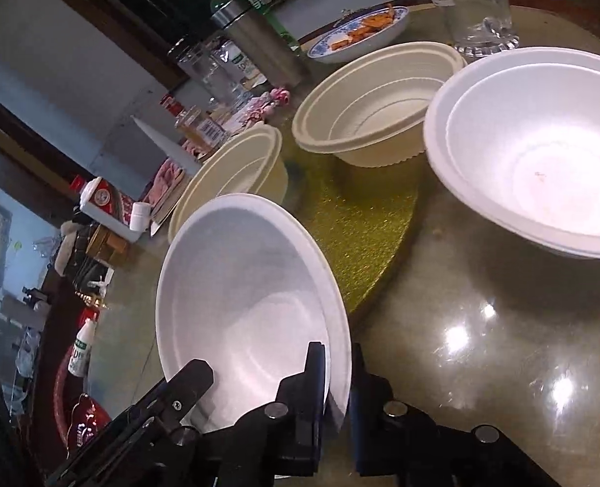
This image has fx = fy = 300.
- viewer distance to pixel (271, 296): 16 cm
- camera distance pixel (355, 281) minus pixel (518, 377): 8 cm
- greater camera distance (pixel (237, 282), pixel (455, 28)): pixel (455, 28)
